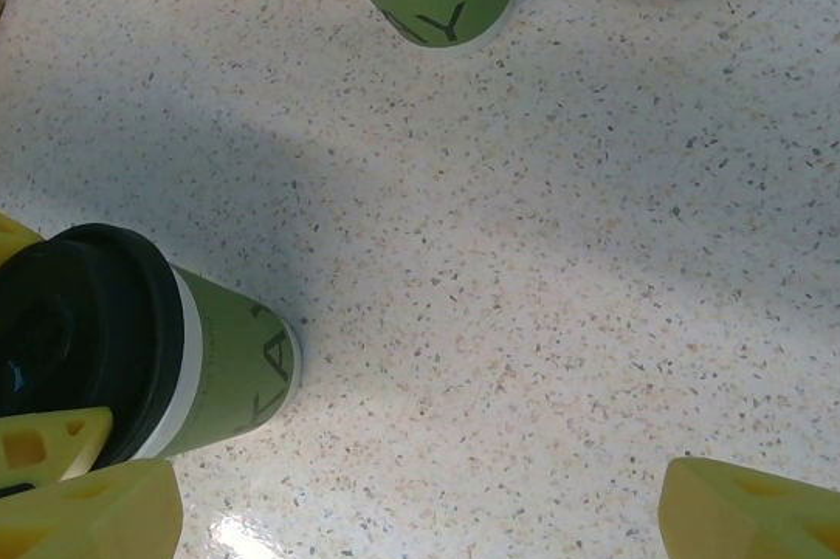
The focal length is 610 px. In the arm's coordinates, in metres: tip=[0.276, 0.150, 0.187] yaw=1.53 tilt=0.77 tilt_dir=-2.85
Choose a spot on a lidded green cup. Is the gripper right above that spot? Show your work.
Lidded green cup: pixel (144, 350)
Spot straight below the gripper: (548, 446)
Offset right in the picture: about -0.108 m
Offset up in the picture: about 0.033 m
Picture right, in the arm's axes = (cos(yaw), sin(yaw)) = (cos(1.53), sin(1.53)) = (0.041, 0.999)
Picture up, in the arm's axes = (-sin(yaw), cos(yaw)) = (-0.999, 0.041)
Move = offset right * picture right + offset up * picture up = -0.108 * (0.041, 0.999) + 0.033 * (-0.999, 0.041) = (-0.037, -0.107) m
Target = tip + move = (0.276, 0.150) + (-0.037, -0.107) = (0.239, 0.043) m
Length of the move = sqrt((-0.037)^2 + (-0.107)^2) = 0.113 m
Lined up (within 0.02 m)? 0.113 >= 0.02, so no
